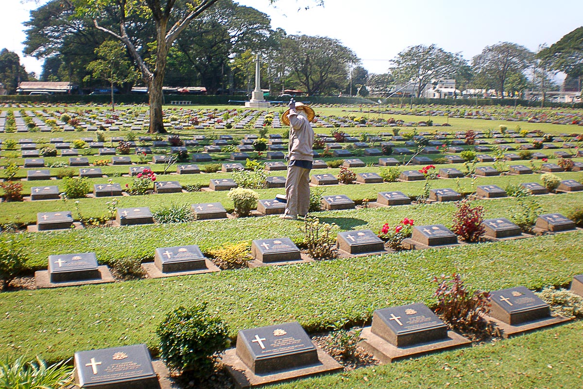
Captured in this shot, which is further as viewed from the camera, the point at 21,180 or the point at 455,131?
the point at 455,131

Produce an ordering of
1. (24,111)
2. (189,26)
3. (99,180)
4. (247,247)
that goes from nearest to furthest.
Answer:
(247,247) < (99,180) < (24,111) < (189,26)

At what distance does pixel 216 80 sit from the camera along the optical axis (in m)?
75.3

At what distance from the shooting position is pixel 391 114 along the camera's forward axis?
50.5 meters

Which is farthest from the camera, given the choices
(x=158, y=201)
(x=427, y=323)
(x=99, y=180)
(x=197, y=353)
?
(x=99, y=180)

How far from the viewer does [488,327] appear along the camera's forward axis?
6055 millimetres

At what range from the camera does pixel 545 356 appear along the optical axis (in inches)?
211

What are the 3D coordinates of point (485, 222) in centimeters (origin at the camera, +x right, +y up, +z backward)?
(372, -53, -1001)

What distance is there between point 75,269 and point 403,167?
12954mm

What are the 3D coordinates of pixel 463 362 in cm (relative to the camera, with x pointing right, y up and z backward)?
(172, -167, -521)

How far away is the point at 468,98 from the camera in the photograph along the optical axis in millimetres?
77562

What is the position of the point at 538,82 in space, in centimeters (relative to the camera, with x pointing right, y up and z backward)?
(3526, 1594, -7475)

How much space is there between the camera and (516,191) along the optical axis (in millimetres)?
13672

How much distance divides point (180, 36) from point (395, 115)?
34.0 metres

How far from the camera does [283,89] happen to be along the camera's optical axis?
7956cm

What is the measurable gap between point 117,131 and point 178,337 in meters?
24.7

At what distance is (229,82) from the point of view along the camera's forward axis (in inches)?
3049

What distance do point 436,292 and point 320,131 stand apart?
23315 mm

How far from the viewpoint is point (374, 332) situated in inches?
229

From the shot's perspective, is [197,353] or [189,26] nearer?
[197,353]

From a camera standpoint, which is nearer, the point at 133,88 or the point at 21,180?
the point at 21,180

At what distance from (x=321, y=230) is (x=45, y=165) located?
11.4 meters

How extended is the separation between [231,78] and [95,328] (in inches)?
2810
